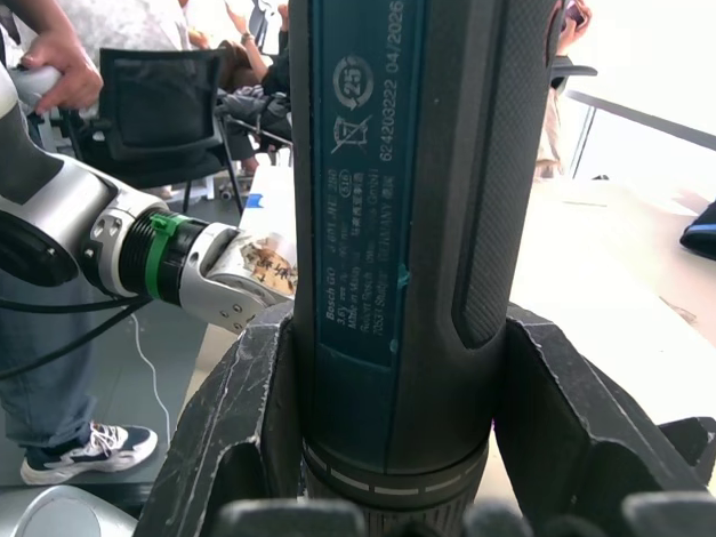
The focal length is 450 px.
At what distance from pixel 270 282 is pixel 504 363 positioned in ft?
0.624

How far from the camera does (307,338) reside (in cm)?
7.2

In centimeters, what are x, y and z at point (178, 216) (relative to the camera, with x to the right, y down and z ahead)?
(-10.9, -3.2, 27.4)

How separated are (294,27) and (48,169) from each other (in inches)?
10.41

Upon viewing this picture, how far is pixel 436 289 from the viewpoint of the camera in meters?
0.061

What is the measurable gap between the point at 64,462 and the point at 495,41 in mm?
1144

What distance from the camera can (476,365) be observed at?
0.228 feet

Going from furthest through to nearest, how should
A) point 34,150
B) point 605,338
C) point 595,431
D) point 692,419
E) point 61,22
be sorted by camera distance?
point 61,22, point 605,338, point 34,150, point 692,419, point 595,431

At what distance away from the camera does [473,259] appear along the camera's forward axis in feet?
0.200

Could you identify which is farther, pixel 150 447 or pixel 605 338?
pixel 150 447

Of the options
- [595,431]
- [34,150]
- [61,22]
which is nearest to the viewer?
[595,431]

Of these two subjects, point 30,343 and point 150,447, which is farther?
point 150,447

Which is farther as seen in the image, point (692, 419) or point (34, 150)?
point (34, 150)

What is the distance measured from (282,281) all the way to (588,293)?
293 millimetres

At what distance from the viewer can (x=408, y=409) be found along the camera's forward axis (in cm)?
6.9

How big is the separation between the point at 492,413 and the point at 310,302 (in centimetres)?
3.9

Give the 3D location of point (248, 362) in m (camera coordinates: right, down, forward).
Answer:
(-0.016, 0.014, 0.068)

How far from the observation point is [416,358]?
2.56 inches

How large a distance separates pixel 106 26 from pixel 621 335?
143.5 centimetres

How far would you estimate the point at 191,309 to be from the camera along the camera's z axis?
26.5cm

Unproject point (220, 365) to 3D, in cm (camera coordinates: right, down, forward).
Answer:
(-2.1, 1.5, 7.0)

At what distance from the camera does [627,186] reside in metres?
0.689

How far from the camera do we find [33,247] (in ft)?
0.829
